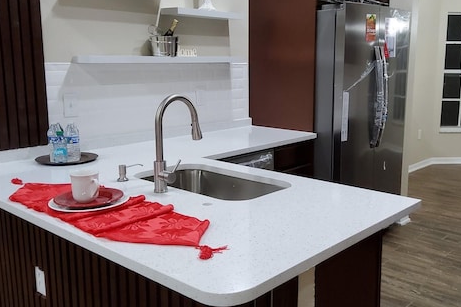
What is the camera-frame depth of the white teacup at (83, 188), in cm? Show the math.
Opposite edges: (84, 169), (84, 202)
Physical size parallel to the image plane ≈ 10.8 cm
Apparent size = 202 − 169 = 33 px
Focal length ≈ 490 px
Depth = focal length × physical size ÷ apparent size = 490 × 10.8 ÷ 33 = 160.4 cm
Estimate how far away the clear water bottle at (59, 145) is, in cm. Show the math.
Opposite edges: (59, 128), (59, 163)
Physical size parallel to the image plane ≈ 16.9 cm
Apparent size = 163 − 128 = 35 px
Depth = focal length × physical size ÷ apparent size = 490 × 16.9 ÷ 35 = 236.6 cm
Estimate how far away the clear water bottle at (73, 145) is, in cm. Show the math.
Opposite edges: (70, 122), (74, 162)
Physical size parallel to the image plane ≈ 19.6 cm
Apparent size = √((74 − 70)² + (162 − 122)²) = 40 px
Depth = focal length × physical size ÷ apparent size = 490 × 19.6 ÷ 40 = 240.1 cm
